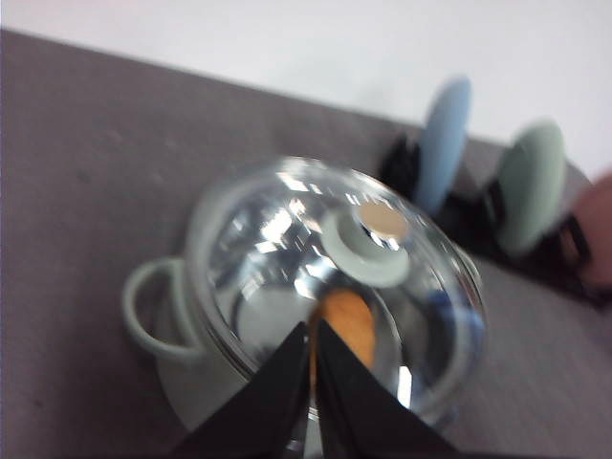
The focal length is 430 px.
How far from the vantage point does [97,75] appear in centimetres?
62.3

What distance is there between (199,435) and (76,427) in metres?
0.318

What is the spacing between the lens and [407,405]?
29.4cm

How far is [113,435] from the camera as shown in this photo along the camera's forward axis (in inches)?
12.99

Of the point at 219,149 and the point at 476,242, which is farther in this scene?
the point at 476,242

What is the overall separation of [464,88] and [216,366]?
1.451 ft

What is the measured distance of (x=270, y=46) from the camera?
2.345ft

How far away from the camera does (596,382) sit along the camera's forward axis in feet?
1.877

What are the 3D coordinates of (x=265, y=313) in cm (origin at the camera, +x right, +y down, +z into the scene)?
(-4.5, 7.9, 41.1)

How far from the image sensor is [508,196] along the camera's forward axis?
0.639 meters

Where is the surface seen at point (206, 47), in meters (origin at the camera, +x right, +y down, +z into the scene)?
(-0.170, -0.291, 0.693)

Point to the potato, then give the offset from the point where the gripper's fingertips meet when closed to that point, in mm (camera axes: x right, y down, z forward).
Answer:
(346,322), offset (25, 44, 220)

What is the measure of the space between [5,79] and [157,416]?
1.550 feet

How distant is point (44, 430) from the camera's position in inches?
12.40

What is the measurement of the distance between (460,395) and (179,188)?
38.5 cm

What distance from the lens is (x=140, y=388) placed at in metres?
0.360

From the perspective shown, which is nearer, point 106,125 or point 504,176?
point 106,125

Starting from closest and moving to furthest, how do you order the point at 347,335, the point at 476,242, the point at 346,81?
1. the point at 347,335
2. the point at 476,242
3. the point at 346,81
